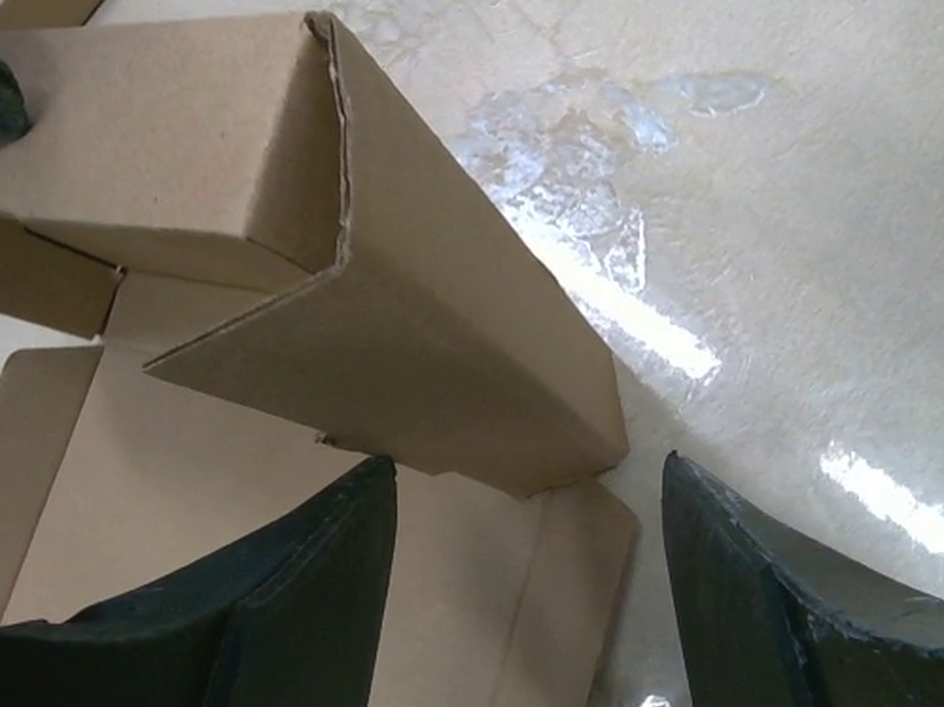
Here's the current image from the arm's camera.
Query: If you cut the photo in half but wanted to keep the part of the cardboard @ (256, 157), which half would you throw away, right or left?
Result: right
Query: Gust hitting the cardboard @ (256, 157) on its outward-facing side: would it move right or left in the photo?
Result: right
